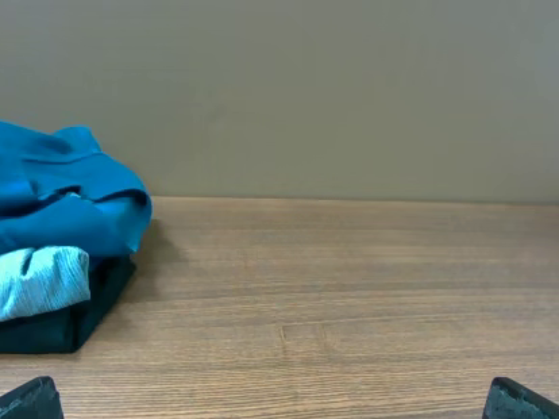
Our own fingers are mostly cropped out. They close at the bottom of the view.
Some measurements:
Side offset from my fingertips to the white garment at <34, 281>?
It's 17.2 centimetres to the left.
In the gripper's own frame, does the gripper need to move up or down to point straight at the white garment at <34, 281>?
It's down in the gripper's frame.
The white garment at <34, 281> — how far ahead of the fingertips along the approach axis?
19.5 centimetres ahead.
